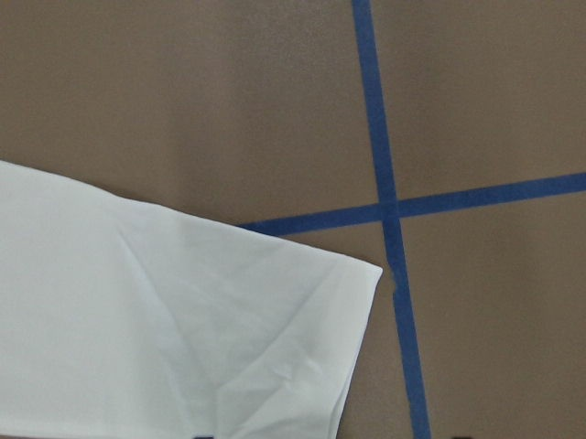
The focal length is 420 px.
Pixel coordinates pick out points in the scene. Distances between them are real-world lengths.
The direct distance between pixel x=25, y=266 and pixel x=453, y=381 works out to 26 cm.
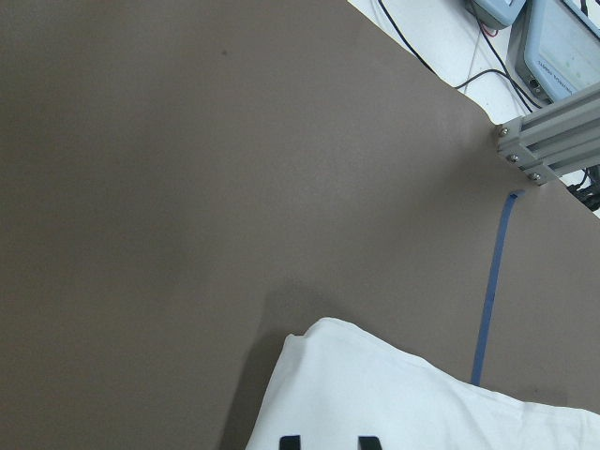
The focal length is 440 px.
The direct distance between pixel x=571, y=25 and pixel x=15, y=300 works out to 86 cm.
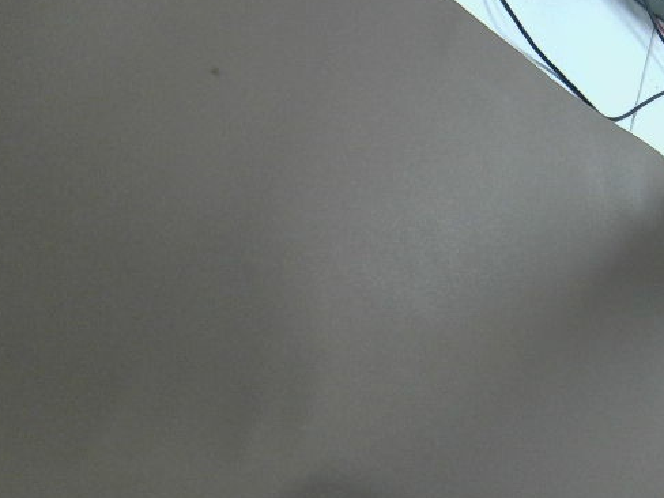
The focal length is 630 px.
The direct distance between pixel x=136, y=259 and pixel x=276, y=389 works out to 7 cm.
